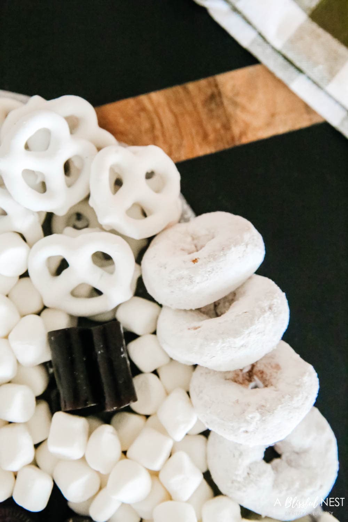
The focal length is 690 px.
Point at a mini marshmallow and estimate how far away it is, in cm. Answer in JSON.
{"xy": [30, 341], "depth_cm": 30.2}
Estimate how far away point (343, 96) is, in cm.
36.3
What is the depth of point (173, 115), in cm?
36.0
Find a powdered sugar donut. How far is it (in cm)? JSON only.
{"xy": [227, 327], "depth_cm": 28.3}
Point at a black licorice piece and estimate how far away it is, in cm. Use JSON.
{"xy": [92, 367], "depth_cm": 30.6}
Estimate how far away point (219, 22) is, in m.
0.367
